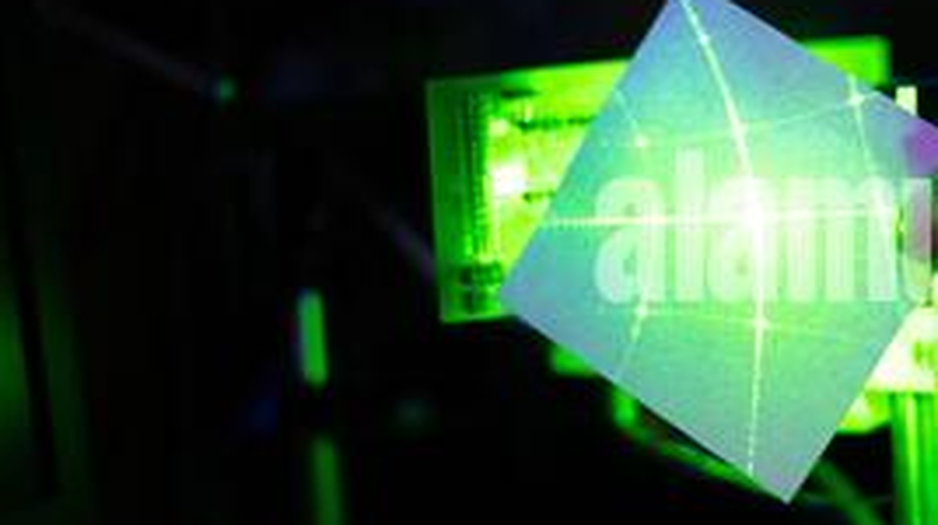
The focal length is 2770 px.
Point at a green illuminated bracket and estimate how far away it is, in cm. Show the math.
Position in the image: (530, 159)
Edges: (435, 211), (876, 36)
Span in the image = sqrt((876 - 435)^2 + (211 - 36)^2) = 474 px
Real span: about 12.5 cm
Depth = focal length * real span / span in the image = 2770 * 12.5 / 474 = 73.0 cm
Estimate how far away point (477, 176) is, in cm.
73.0
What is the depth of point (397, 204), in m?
1.011
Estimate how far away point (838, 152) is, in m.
0.677
